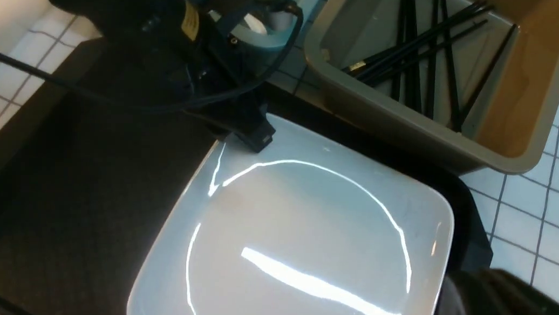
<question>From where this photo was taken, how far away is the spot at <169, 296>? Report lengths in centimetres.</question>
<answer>around 40.1 centimeters</answer>
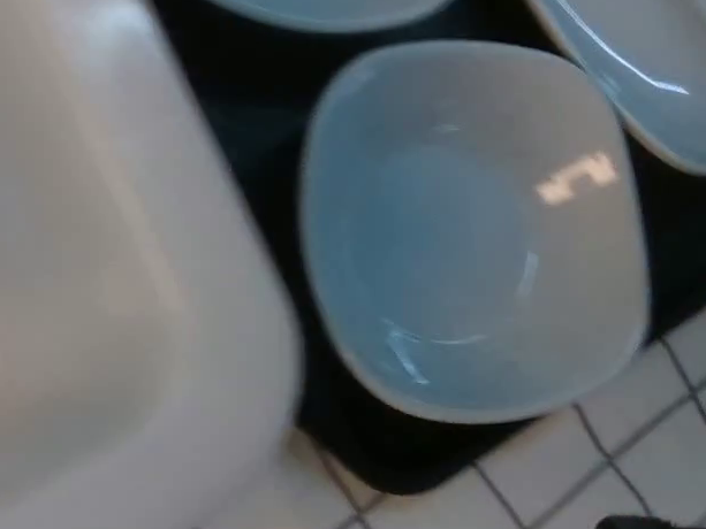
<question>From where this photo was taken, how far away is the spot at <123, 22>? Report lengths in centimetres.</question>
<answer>around 17.4 centimeters</answer>
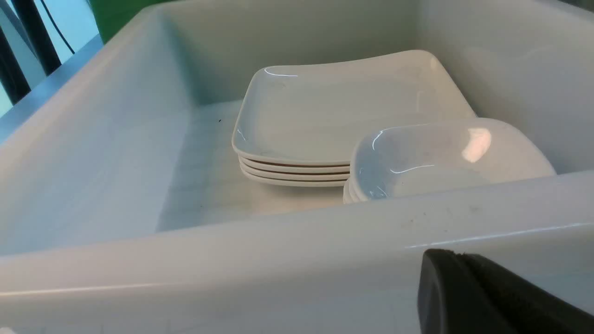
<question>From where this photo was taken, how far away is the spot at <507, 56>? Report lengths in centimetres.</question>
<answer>around 38.2 centimeters</answer>
